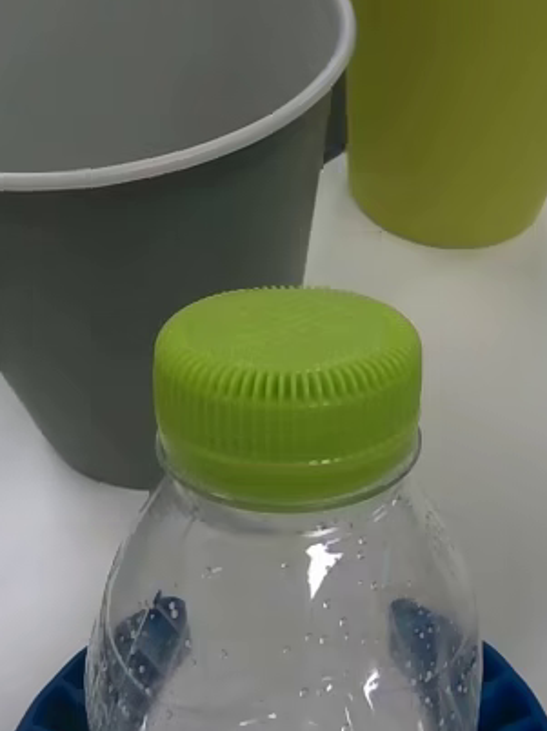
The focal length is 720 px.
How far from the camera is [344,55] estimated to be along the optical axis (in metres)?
0.262

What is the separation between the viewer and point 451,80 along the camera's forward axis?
0.430 meters

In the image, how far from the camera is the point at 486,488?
1.334 feet

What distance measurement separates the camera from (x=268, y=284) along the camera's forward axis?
0.313 m

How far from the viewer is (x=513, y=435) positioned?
43.0 cm

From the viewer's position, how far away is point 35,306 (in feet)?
0.884

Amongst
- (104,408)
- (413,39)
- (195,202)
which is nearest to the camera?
(195,202)

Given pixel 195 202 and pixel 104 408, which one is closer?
pixel 195 202

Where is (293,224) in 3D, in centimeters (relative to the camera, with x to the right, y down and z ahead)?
(0.8, -5.8, 30.0)

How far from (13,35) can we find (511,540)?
0.366 metres

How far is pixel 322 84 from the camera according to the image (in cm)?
25.0

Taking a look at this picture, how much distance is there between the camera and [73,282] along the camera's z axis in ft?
0.837

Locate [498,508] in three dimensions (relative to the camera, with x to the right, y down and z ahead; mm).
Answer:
(128, 81, 399)

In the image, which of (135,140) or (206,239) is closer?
(206,239)

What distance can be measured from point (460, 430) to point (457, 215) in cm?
16.6

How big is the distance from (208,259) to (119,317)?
4.1 centimetres

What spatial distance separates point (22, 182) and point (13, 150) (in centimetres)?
19.4

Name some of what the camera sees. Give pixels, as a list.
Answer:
- plastic bottle [293, 679]
